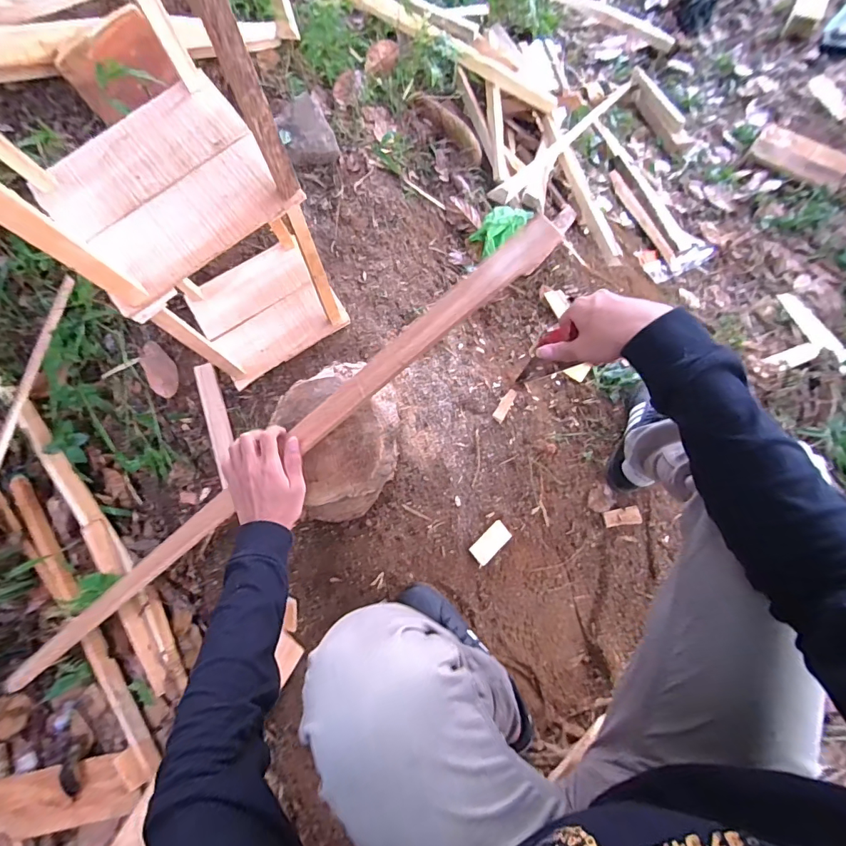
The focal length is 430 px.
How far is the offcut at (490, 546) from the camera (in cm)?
73.2
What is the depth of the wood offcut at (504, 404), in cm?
81.5
